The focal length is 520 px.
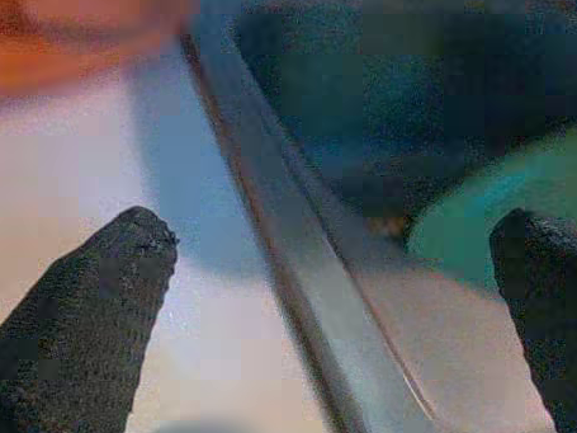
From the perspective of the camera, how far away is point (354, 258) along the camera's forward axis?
17.6 centimetres

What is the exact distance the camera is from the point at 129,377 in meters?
0.08

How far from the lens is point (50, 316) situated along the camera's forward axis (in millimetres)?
66

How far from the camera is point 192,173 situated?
0.19 meters

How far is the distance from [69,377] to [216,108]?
18.5 centimetres

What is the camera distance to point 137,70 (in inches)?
9.77

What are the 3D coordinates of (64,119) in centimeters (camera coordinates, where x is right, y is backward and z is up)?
(-9.1, -20.7, 3.9)

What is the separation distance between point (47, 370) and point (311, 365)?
87 mm

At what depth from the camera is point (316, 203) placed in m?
0.20

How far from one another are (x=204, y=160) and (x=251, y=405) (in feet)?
0.34

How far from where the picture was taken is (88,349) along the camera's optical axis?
0.228ft

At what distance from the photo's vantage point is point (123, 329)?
3.12 inches

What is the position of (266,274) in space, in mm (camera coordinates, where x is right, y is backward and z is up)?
(-6, -159, -18)

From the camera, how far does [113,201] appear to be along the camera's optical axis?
176mm

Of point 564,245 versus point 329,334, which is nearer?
point 564,245

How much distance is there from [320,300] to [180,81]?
0.14 metres

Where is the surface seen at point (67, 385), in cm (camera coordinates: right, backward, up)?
(-2.7, -6.5, -2.1)

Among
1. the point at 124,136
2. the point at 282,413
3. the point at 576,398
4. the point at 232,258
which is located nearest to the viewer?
the point at 576,398

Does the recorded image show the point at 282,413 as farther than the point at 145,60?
No

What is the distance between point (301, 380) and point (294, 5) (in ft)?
1.06

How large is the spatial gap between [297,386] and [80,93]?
16.4 centimetres

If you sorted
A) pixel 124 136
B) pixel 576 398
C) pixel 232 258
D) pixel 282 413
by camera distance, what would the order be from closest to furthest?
pixel 576 398 < pixel 282 413 < pixel 232 258 < pixel 124 136
